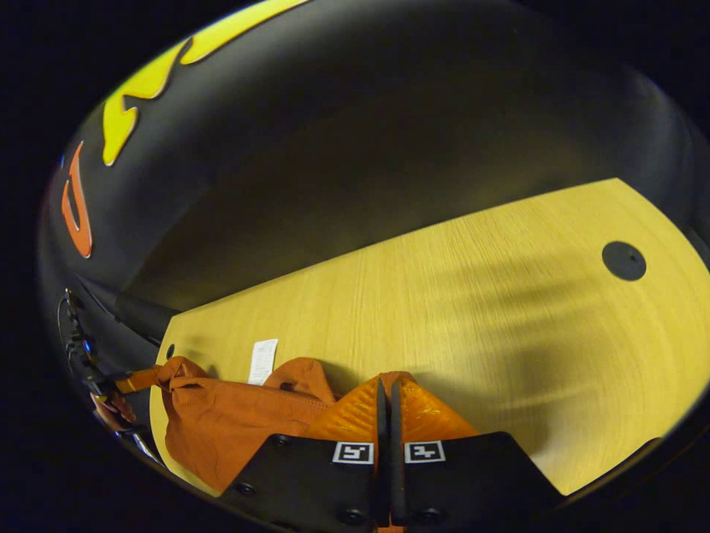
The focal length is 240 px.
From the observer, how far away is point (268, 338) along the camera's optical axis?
0.289 m

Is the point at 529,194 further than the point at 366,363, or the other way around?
the point at 529,194

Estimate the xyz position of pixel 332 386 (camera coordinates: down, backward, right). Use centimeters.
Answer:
(12.7, -19.9, -2.5)

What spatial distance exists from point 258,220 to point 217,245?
3.71 inches

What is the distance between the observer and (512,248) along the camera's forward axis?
0.205 m

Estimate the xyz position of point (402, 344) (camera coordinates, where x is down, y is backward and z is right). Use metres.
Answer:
(0.078, -0.196, 0.041)

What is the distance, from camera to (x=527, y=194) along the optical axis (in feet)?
0.750

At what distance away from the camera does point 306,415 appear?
0.166 m

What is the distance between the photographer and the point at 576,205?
0.190 meters

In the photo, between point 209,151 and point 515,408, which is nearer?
point 515,408

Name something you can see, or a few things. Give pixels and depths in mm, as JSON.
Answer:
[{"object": "tag", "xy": [263, 361], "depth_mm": 265}]

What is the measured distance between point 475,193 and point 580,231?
5.34 inches

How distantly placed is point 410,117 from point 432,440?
260mm

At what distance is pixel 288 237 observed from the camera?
30.0 cm

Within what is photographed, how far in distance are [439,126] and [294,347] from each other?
30.7cm

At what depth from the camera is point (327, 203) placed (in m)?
0.258

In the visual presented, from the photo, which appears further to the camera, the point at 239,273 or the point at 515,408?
the point at 239,273

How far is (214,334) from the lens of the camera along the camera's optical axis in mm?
365
